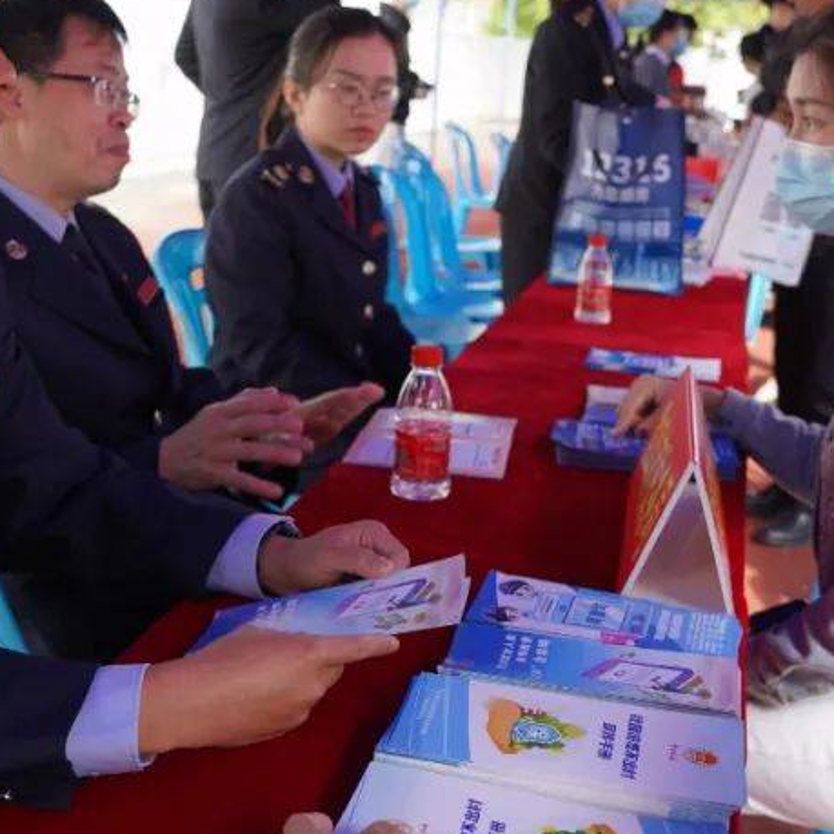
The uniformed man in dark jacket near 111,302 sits 1.7 m from the camera.
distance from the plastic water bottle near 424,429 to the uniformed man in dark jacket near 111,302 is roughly 0.5 m
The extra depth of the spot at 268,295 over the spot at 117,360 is 0.4 m.
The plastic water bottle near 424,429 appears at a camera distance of 1.5 m.
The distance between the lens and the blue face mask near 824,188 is 1.6 m.
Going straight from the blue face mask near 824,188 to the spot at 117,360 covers 0.8 m.
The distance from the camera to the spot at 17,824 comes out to 0.9 m.
